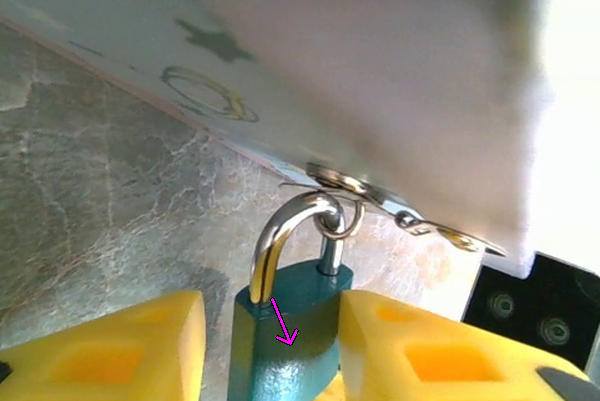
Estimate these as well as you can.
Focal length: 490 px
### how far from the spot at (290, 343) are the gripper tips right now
6 mm.

